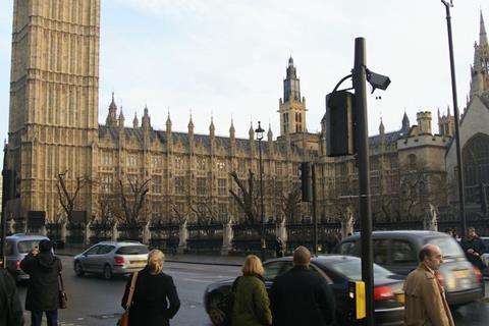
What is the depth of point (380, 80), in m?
5.27
